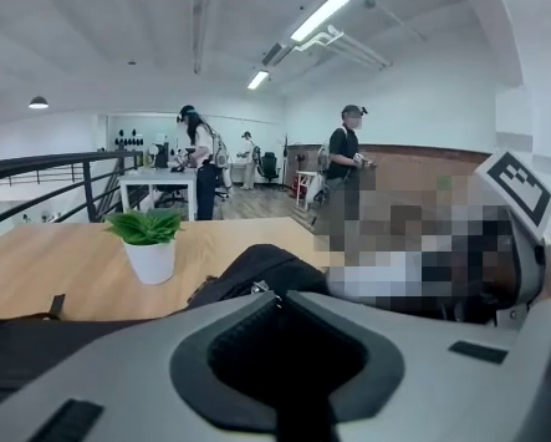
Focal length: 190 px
Compared with the surface at 382,50, is the surface at 226,117 closer to the camera? Answer yes or no. no
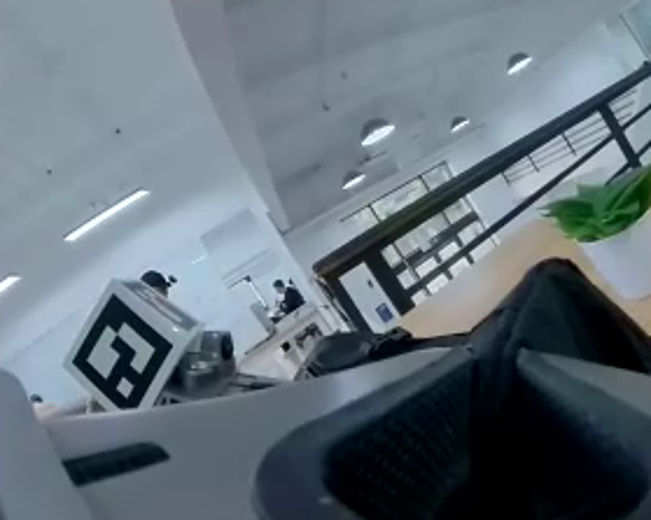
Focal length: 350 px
Compared with the surface at 257,180, is the surface at 194,127 closer to the camera? Answer yes or no. no
